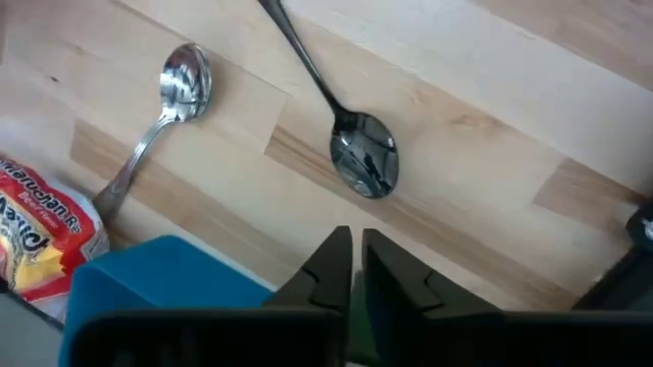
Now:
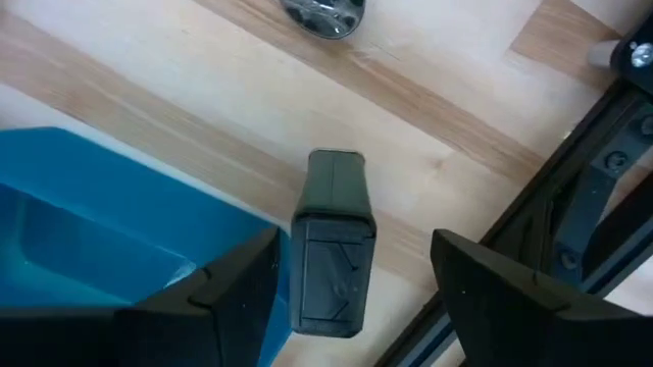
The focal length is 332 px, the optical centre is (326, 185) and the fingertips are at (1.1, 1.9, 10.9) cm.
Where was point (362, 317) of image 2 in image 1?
out of view
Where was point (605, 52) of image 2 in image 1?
[626, 216]
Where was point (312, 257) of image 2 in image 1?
out of view
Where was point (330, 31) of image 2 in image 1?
[373, 193]
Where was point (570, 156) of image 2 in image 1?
[601, 303]
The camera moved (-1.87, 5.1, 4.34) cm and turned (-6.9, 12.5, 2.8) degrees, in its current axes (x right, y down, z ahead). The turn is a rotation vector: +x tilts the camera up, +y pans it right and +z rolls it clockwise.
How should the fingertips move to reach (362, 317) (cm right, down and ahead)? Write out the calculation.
In image 1: out of view, so can't triangulate
Depth ≈ 13.2 cm
Right of the camera = (x - centre x) × depth / focal length = (362 - 326) × 13.2 / 332 = 1.4 cm
Down from the camera = (y - centre y) × depth / focal length = (317 - 185) × 13.2 / 332 = 5.2 cm
Offset = (right, down, depth) - fingertips = (1.4, 5.2, 13.2) - (1.1, 1.9, 10.9) = (0.3, 3.3, 2.3) cm
Between the fingers? no
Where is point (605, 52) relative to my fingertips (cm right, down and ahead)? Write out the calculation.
In image 1: (626, 216)
Lens distortion: small
With the camera's turn undone = (626, 216) rotated by (6.9, -12.5, -2.8) degrees = (514, 163)
Disparity in y = 163 - 52 = 111 px
Pixels from centre = 163 - 185 = -22 px
Depth = (focal length × move down - pixels from centre × move ahead) / disparity = (332 × 5.1 - (-22) × 4.34) / 111 = (1693.2 - (-95.48)) / 111 = 1788.68 / 111 = 16.1 cm
Right of the camera ≈ 13.7 cm
Down from the camera ≈ -6.5 cm
Offset = (right, down, depth) - fingertips = (13.7, -6.5, 16.1) - (1.1, 1.9, 10.9) = (12.6, -8.4, 5.2) cm
Between the fingers? no
